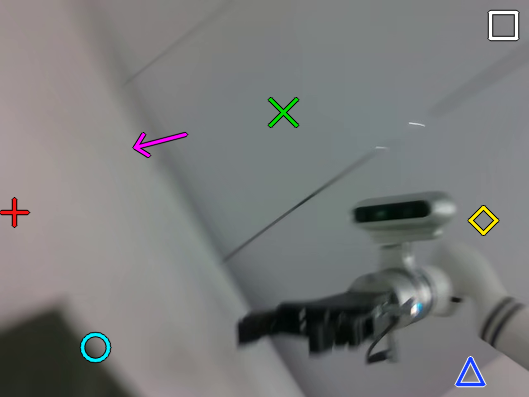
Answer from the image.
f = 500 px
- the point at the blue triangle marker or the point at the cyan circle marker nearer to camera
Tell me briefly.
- The nearer one is the point at the cyan circle marker.
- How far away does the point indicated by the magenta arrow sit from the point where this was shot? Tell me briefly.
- Roughly 0.799 meters.
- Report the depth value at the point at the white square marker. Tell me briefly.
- I'd estimate 0.803 meters.
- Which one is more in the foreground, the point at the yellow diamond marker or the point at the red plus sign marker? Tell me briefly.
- The point at the red plus sign marker, by the look of it.
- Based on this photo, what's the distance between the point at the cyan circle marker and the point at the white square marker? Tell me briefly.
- roughly 0.760 meters
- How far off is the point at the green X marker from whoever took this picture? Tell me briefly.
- Maybe 0.883 meters.
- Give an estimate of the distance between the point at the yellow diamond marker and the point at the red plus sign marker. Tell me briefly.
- That's roughly 0.672 meters.
